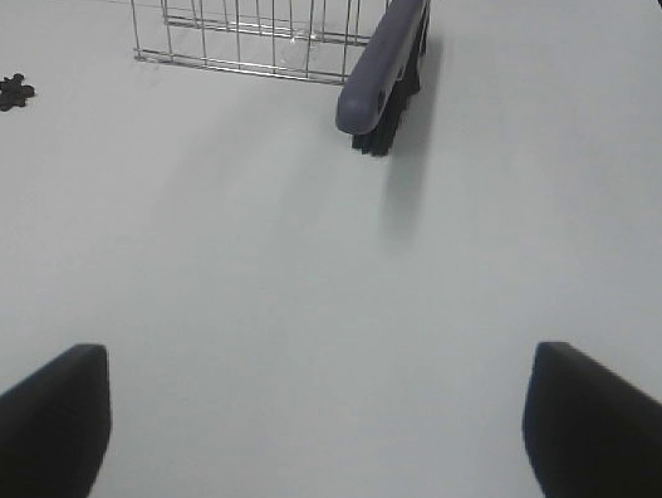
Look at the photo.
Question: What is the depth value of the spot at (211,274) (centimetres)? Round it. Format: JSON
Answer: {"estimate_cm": 45}

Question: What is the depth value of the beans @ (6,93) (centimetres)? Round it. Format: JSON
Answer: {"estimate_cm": 59}

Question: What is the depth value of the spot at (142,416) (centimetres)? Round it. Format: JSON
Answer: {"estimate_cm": 38}

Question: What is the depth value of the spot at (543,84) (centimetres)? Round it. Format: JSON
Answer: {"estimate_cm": 65}

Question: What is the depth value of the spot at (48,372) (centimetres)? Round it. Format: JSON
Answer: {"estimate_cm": 10}

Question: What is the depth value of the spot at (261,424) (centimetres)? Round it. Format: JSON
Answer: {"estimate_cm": 38}

